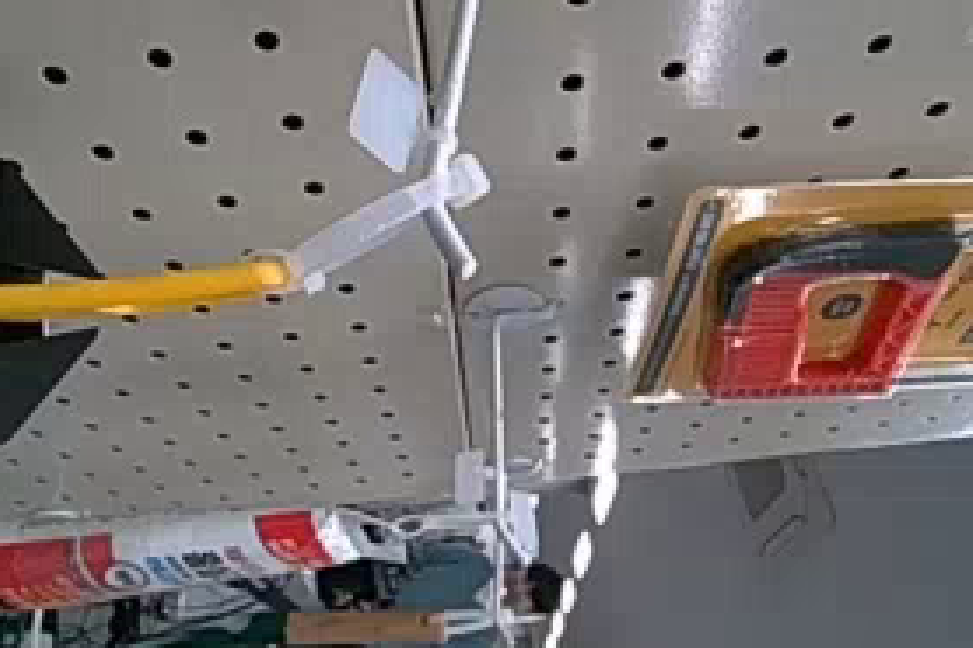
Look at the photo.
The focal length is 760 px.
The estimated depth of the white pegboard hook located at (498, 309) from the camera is 12.3 inches.
